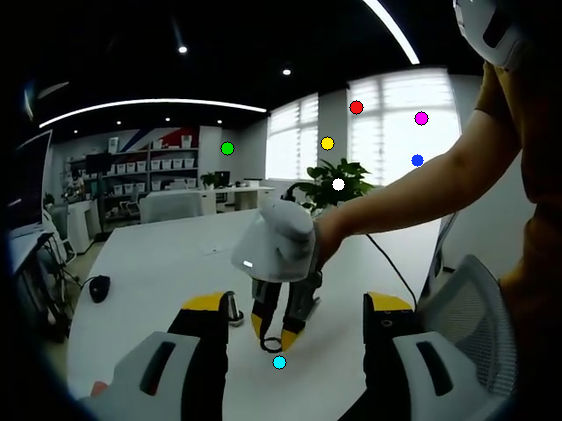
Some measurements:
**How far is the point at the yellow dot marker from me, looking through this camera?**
roughly 9.3 feet

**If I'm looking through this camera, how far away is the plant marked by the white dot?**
roughly 3.2 feet

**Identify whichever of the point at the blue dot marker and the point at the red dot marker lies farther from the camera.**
the point at the red dot marker

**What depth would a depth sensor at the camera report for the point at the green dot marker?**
roughly 15.9 feet

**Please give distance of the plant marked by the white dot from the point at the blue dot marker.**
roughly 5.3 feet

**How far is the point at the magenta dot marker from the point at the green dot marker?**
roughly 15.5 feet

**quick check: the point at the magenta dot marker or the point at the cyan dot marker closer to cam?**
the point at the cyan dot marker

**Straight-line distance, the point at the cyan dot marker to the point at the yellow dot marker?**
roughly 10.0 feet

